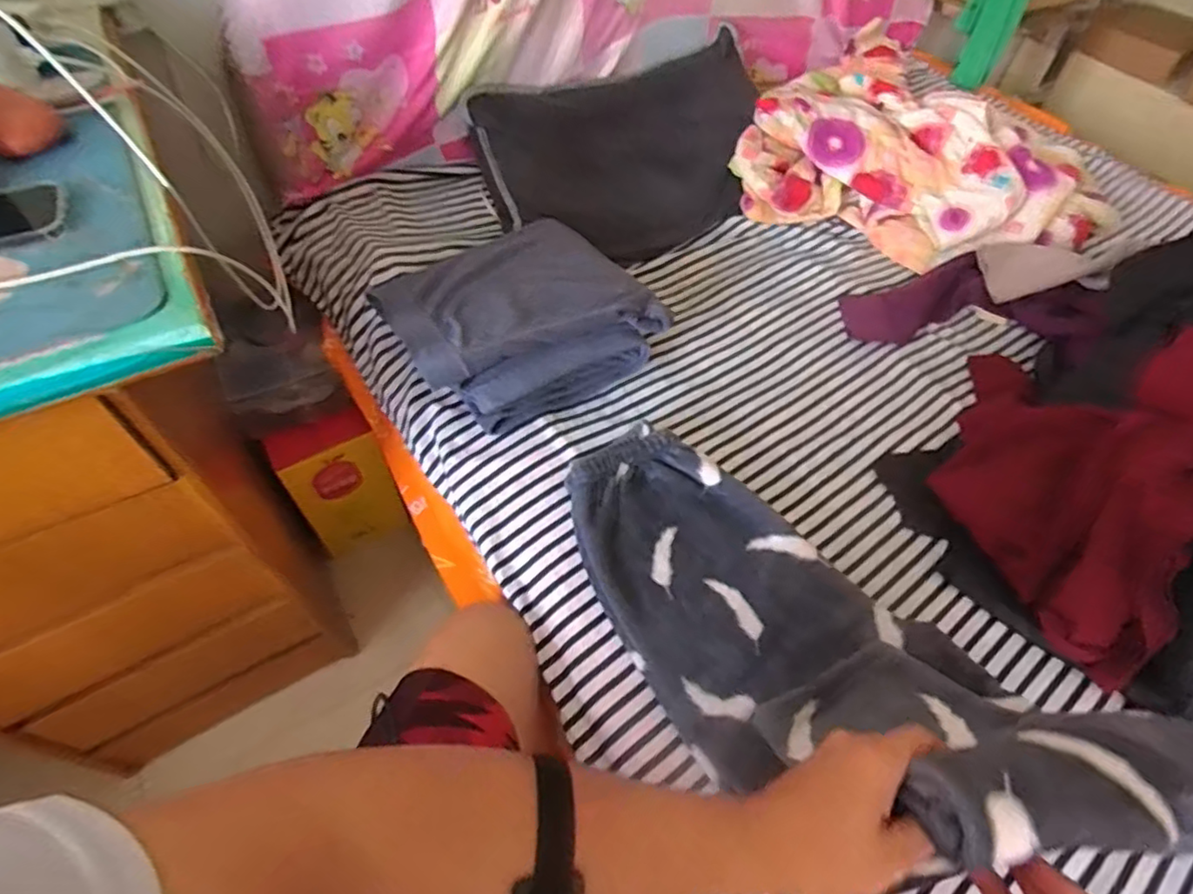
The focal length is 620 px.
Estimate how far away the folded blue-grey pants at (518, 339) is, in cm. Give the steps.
Edges: (414, 368), (636, 279)
Real span ≈ 32.2 cm
Span in pixels = √((636 - 414)² + (368 - 279)²) = 239 px
Distance = focal length · real span / span in pixels = 620 · 32.2 / 239 = 83.5 cm
